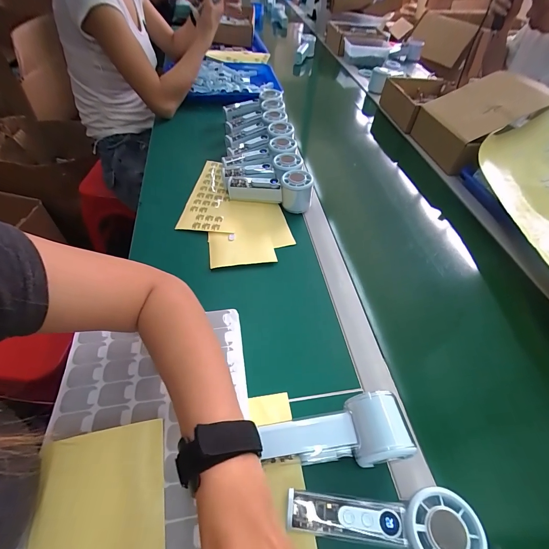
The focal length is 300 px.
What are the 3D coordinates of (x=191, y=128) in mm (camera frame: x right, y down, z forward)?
(-209, -366, 759)

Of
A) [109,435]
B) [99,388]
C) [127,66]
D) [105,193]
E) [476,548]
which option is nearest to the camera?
[476,548]

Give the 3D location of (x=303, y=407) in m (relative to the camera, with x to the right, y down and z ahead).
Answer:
(0.033, 0.154, 0.350)

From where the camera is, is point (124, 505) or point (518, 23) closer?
point (124, 505)

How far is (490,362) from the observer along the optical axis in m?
1.183

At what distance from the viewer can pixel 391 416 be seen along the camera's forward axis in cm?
29.9

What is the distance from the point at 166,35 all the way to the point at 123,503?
106.6 cm

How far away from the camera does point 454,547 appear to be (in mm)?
232

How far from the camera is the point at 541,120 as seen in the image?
23.68 inches

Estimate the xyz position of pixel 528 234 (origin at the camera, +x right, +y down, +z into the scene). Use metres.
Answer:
(0.417, -0.065, 0.497)

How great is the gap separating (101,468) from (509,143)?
2.750 feet

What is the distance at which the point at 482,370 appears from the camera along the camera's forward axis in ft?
3.857

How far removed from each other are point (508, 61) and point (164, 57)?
4.277ft

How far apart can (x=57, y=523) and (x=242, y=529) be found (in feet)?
0.572

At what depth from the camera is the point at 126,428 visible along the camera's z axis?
0.938ft

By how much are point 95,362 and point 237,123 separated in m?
0.578

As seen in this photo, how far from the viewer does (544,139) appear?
1.895ft

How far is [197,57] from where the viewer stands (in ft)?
2.399

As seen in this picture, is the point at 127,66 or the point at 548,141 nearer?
the point at 548,141

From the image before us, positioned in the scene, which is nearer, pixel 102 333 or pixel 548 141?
pixel 102 333

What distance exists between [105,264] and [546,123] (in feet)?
2.640

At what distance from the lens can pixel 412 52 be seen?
123.8 cm

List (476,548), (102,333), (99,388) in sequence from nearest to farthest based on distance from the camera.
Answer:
(476,548)
(99,388)
(102,333)
